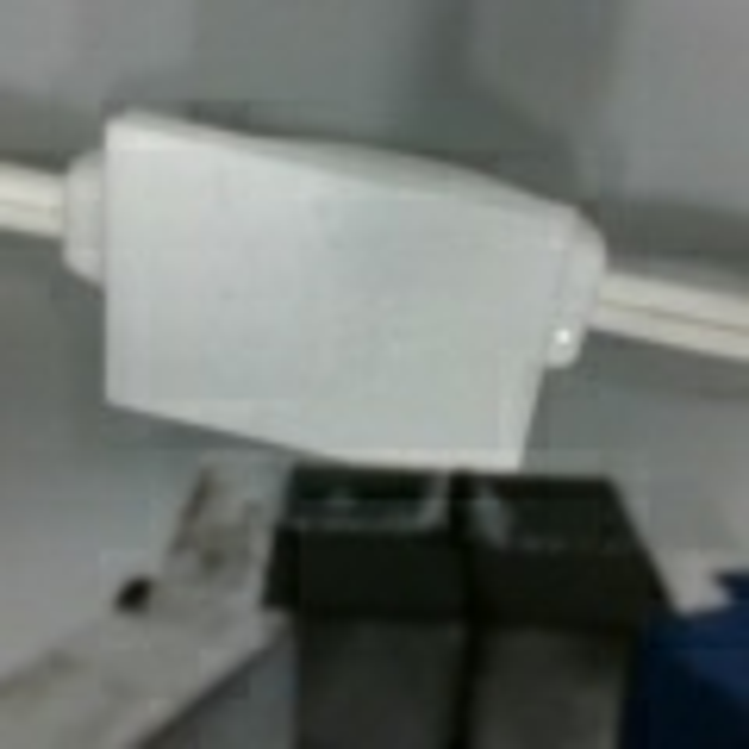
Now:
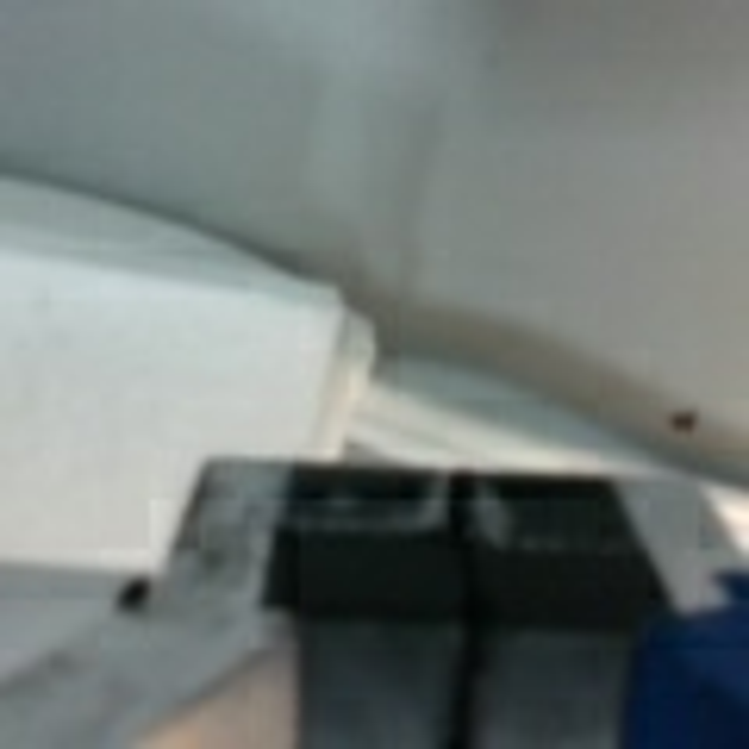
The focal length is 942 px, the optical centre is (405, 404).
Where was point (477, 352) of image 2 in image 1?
[677, 238]
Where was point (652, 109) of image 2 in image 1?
out of view
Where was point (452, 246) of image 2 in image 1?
[650, 144]
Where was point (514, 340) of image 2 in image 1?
[710, 222]
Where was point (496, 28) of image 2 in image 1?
out of view
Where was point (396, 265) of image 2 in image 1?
[602, 169]
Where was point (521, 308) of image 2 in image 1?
[714, 192]
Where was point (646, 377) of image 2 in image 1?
out of view
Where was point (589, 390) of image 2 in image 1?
out of view
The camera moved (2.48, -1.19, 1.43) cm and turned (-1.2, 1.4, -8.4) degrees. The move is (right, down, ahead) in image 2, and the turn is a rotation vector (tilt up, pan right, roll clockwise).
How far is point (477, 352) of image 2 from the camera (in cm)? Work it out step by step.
In image 1: (677, 238)
Lens distortion: small
With the camera's turn undone = (677, 238) rotated by (1.2, -1.4, 8.4) degrees = (676, 259)
Disparity in x = 676 − 477 = 199 px
Pixels from centre = 676 − 405 = 271 px
Depth = (focal length × move right − pixels from centre × move ahead) ÷ disparity = (942 × 2.48 − 271 × 1.43) ÷ 199 = (2336.16 − 387.53) ÷ 199 = 1948.63 ÷ 199 = 9.8 cm
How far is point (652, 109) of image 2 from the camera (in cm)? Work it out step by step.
In image 1: out of view, so can't triangulate
Estimated depth ≈ 8.9 cm
